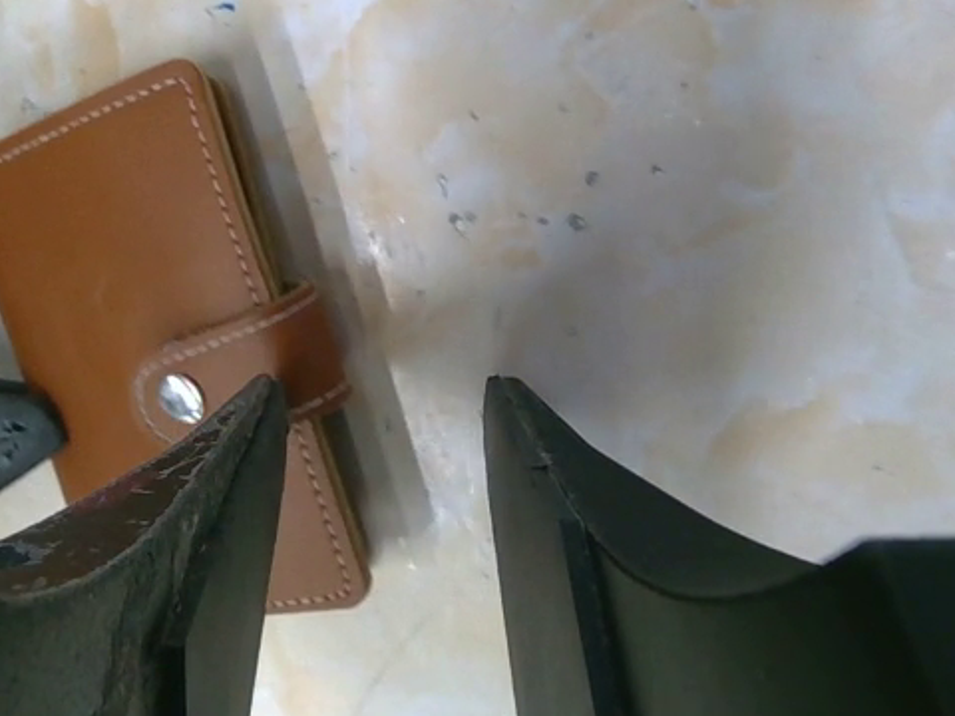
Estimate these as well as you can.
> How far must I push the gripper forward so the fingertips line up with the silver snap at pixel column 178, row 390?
1.0 centimeters.
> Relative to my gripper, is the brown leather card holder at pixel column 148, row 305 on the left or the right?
Left.
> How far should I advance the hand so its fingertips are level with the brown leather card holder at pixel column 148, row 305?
2.4 centimeters.
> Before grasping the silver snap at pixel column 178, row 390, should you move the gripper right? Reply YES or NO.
NO.
